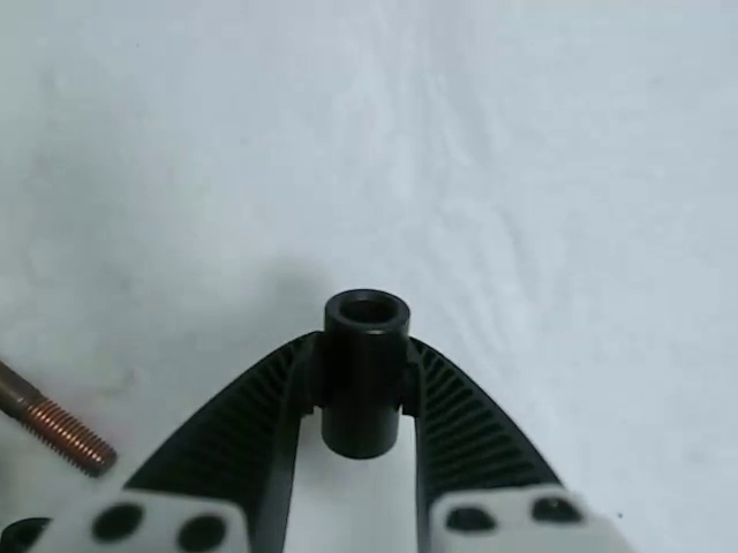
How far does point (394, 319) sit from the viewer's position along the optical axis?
121 mm

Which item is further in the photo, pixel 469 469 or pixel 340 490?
pixel 340 490

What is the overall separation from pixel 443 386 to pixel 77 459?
106 millimetres

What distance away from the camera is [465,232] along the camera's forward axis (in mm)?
151

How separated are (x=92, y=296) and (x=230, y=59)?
83mm

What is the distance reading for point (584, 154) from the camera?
0.149 meters

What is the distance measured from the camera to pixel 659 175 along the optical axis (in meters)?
0.147

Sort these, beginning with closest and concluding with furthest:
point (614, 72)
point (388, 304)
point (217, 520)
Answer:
point (217, 520), point (388, 304), point (614, 72)

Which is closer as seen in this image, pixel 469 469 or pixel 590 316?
pixel 469 469

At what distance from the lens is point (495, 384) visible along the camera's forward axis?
14.8 centimetres

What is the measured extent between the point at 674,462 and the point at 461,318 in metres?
0.070

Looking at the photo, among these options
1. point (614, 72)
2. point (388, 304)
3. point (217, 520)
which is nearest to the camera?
point (217, 520)

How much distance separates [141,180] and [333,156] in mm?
59

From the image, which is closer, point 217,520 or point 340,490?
point 217,520

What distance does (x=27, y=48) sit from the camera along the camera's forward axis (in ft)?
0.532

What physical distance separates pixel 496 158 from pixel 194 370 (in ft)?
0.355

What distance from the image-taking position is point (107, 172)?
158mm

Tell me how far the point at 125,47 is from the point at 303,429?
0.128 m

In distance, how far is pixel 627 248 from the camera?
0.147 meters

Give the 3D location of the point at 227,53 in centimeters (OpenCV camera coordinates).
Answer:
(-4.6, -6.8, 15.8)

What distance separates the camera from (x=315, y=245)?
6.03 inches

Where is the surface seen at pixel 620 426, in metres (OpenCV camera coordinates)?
(0.067, 0.042, 0.145)

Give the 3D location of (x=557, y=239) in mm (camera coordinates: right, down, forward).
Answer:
(51, -11, 149)
